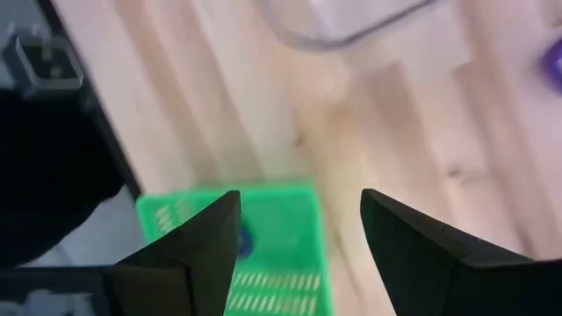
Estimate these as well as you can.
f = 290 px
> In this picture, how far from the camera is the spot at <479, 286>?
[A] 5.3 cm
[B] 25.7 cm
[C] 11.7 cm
[A] 5.3 cm
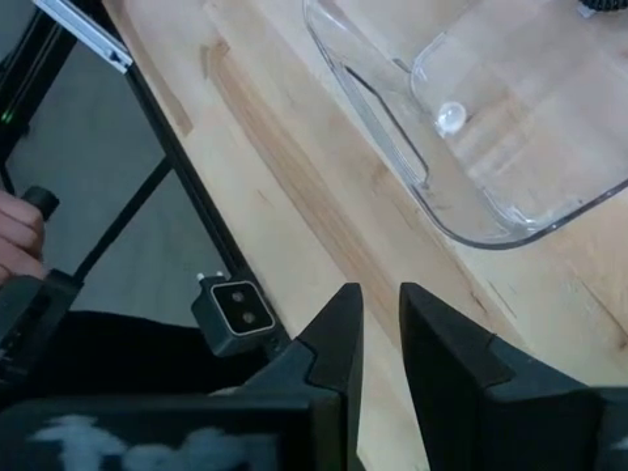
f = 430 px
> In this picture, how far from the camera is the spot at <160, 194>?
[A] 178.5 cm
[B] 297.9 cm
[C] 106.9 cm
[A] 178.5 cm
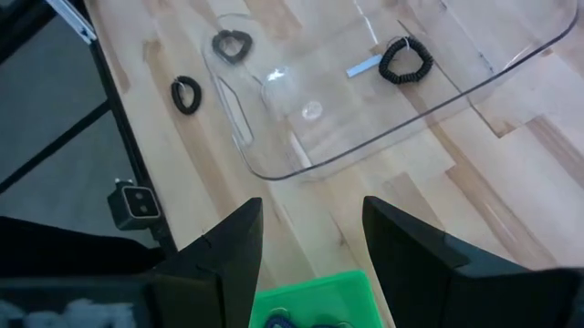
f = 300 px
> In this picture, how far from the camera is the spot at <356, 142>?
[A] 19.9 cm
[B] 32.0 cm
[B] 32.0 cm
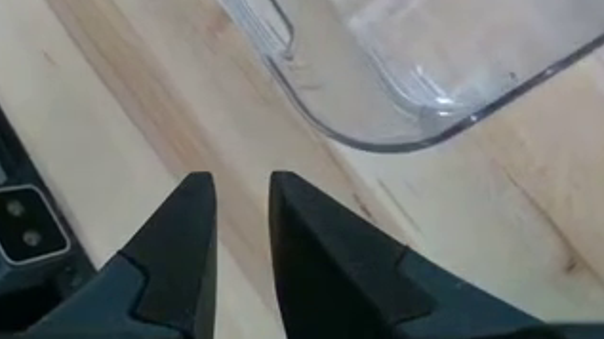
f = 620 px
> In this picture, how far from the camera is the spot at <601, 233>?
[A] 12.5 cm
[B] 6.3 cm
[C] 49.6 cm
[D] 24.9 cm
[D] 24.9 cm
